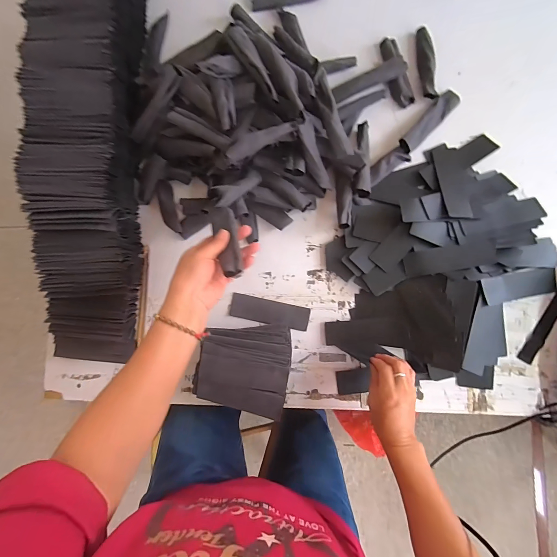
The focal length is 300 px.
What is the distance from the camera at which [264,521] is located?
0.31 meters

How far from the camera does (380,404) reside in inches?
17.98

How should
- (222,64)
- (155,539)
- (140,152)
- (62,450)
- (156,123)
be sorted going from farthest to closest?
(140,152), (156,123), (222,64), (62,450), (155,539)

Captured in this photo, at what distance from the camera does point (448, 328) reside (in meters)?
0.53

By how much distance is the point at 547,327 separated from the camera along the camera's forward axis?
1.821ft

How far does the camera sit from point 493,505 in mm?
1245

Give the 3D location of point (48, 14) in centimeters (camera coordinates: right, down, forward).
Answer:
(-38.9, -44.7, 51.5)

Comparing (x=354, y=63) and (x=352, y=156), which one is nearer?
(x=352, y=156)

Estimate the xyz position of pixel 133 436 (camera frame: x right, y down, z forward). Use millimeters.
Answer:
(-158, 173, 332)

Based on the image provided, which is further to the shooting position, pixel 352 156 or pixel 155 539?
pixel 352 156

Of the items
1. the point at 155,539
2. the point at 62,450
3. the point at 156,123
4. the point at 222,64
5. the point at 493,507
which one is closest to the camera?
the point at 155,539

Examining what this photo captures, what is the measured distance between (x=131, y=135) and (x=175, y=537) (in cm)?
61.1

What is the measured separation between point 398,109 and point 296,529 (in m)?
0.70

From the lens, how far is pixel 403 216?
0.55 metres

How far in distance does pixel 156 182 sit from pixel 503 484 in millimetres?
1681

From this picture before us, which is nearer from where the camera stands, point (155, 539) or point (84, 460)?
point (155, 539)

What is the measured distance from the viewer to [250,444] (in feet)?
4.35

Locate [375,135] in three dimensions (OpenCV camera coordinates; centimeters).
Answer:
(19.5, -28.8, 61.1)

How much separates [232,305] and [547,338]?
583mm

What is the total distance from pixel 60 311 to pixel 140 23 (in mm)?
610

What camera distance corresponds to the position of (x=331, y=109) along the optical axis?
0.51 m

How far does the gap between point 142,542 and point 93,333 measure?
49.9cm

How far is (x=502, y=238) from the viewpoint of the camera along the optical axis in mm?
544
